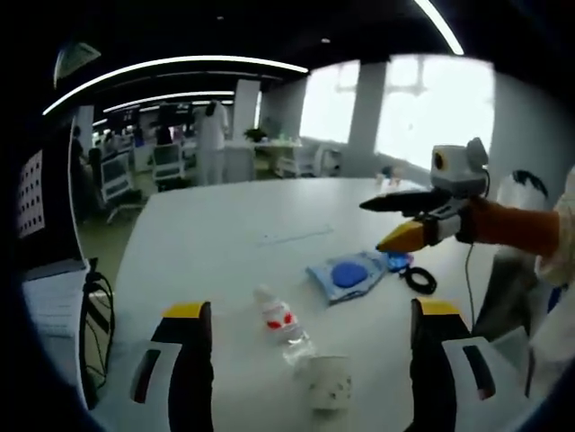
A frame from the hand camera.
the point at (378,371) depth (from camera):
0.24 metres
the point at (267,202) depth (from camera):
0.83 metres
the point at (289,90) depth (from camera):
4.33 metres
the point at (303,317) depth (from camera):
0.35 metres
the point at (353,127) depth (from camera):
2.99 metres
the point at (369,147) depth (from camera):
2.81 metres
